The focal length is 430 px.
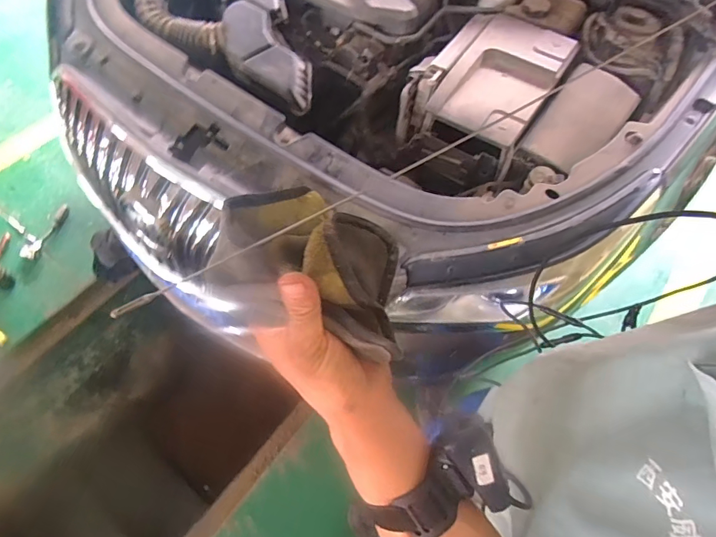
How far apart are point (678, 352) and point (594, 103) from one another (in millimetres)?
800

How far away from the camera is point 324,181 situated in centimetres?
85.8

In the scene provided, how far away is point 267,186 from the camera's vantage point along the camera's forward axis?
0.880 metres

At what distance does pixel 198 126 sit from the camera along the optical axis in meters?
0.916

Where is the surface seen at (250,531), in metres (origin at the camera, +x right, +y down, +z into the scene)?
(-0.303, 0.732, 1.167)

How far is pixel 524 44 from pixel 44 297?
5.419 feet

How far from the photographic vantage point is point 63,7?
39.43 inches

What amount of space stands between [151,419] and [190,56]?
5.814 ft

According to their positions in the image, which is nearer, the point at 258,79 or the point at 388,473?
the point at 388,473

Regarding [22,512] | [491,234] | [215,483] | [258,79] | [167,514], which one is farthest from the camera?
[215,483]

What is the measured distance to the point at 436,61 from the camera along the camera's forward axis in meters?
0.965

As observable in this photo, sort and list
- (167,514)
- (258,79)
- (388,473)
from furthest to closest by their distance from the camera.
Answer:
(167,514), (258,79), (388,473)

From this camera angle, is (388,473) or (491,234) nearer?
(388,473)

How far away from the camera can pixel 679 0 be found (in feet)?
3.250

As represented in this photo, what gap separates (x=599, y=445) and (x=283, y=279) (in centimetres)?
25.3

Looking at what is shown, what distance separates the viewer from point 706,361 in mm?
287

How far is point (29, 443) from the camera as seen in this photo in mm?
1586

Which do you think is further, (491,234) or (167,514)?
(167,514)

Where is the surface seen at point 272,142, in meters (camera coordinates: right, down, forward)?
(-0.181, -0.262, 0.876)

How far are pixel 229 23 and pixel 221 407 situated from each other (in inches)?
74.94

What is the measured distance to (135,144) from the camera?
0.842 metres

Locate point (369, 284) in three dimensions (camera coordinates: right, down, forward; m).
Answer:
(0.007, 0.013, 0.337)

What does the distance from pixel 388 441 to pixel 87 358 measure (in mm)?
1716
